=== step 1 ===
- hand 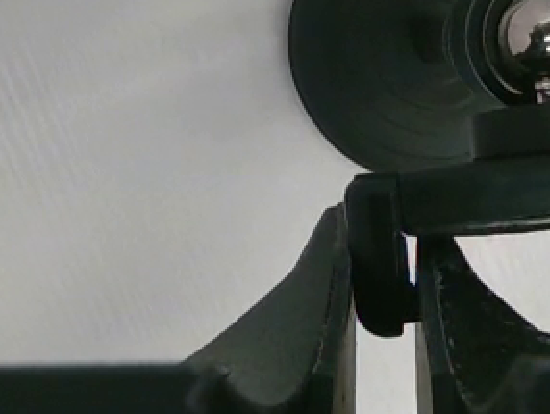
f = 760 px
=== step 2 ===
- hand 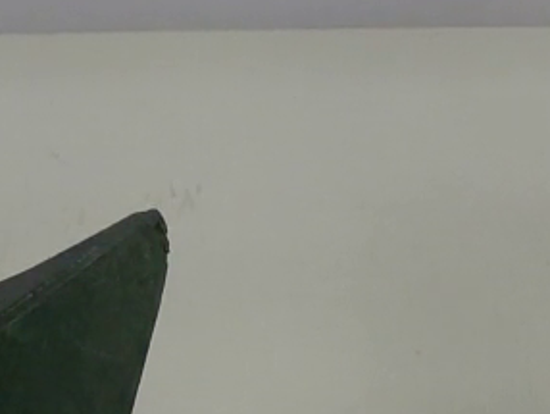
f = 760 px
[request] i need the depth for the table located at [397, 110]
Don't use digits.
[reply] Seventy centimetres
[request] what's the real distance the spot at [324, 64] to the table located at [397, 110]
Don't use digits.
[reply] Ten centimetres
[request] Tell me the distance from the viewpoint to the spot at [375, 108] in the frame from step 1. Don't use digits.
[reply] Twenty-nine centimetres
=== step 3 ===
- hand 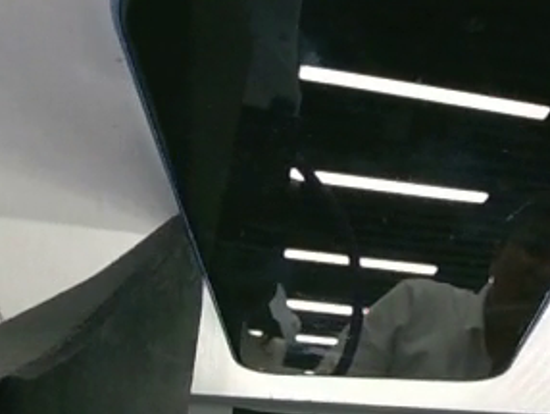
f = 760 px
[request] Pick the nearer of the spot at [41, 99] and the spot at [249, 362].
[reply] The spot at [41, 99]
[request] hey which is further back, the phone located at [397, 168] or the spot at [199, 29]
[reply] The phone located at [397, 168]
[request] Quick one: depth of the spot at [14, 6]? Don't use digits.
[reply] Eleven centimetres
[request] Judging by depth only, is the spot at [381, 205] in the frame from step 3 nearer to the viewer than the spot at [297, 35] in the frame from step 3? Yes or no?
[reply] No
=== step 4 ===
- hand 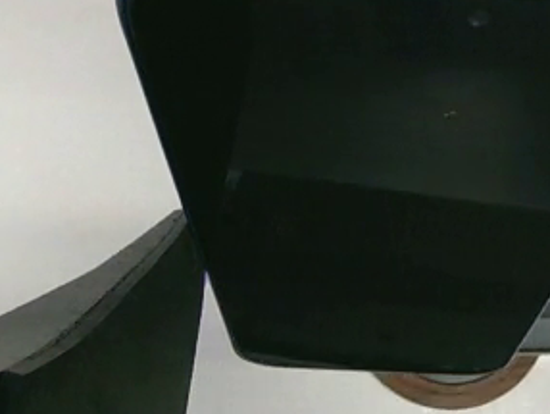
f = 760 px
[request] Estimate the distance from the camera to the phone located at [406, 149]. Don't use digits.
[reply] Eleven centimetres
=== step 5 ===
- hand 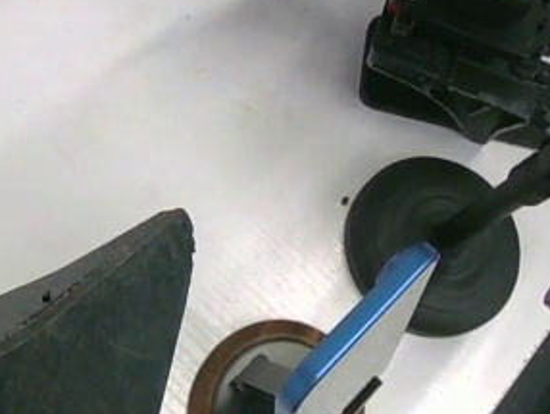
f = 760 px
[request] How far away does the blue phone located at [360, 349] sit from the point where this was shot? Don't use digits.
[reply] Twenty-four centimetres
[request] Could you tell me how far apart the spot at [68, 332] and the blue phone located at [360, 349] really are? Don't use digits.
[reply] Fifteen centimetres
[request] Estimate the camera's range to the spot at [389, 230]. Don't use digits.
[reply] Forty-five centimetres
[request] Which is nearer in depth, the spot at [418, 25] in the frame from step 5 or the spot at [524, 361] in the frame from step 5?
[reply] The spot at [418, 25] in the frame from step 5
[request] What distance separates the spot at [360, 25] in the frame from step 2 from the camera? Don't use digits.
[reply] Seventy-nine centimetres
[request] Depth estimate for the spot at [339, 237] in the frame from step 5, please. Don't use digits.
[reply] Forty-five centimetres
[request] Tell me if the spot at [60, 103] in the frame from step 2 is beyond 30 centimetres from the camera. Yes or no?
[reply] Yes
